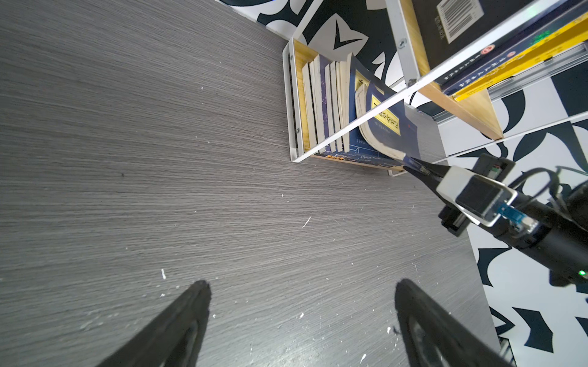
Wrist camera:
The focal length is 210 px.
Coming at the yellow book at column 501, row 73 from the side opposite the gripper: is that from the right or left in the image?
right
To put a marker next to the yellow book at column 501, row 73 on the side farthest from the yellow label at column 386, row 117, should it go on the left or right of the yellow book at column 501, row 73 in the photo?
right
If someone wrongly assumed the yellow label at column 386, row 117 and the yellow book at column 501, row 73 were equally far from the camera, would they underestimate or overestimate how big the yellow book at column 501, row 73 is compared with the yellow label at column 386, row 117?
overestimate
